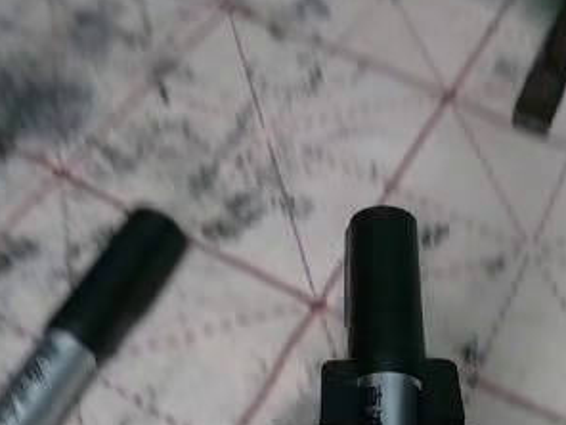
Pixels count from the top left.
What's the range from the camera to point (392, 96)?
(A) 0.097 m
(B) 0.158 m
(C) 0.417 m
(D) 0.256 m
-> D
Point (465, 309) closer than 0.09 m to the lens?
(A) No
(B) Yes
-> A
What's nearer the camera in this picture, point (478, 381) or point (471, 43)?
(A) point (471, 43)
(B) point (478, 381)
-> B
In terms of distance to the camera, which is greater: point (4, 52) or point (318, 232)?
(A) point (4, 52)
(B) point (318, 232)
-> A
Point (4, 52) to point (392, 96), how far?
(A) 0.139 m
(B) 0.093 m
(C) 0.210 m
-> A
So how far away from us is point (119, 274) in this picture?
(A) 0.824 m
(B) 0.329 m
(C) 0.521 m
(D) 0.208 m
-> D
